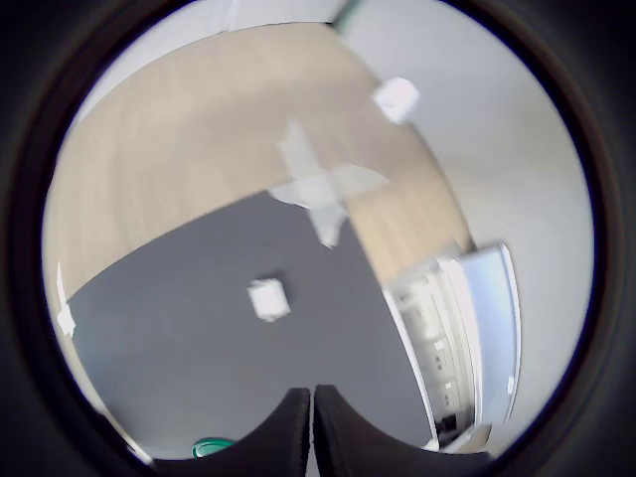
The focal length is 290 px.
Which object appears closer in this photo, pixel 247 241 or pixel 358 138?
pixel 247 241

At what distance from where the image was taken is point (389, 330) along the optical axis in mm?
240

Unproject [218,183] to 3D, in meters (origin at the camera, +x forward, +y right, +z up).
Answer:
(0.223, -0.088, 0.054)

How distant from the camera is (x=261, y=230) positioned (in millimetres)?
226

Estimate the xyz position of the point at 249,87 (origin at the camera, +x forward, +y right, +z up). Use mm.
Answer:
(250, -79, 176)

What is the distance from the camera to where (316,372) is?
21.4 centimetres

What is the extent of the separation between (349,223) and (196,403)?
221mm

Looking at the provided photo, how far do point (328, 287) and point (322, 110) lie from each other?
0.182 metres

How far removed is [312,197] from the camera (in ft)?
0.799

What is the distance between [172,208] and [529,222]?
1.064 feet

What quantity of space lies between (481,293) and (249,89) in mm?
340

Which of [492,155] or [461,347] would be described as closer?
[492,155]

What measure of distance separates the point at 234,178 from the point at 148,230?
3.64 inches

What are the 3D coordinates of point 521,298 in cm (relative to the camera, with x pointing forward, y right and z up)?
(20.9, 21.6, -5.6)

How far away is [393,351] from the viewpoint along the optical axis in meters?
0.237

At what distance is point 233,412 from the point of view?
0.609 ft

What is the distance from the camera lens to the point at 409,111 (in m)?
0.272

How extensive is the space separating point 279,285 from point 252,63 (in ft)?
0.888

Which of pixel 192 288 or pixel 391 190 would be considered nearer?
pixel 192 288

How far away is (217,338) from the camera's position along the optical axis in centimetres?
19.8

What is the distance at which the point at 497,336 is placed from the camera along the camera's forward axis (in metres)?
0.238
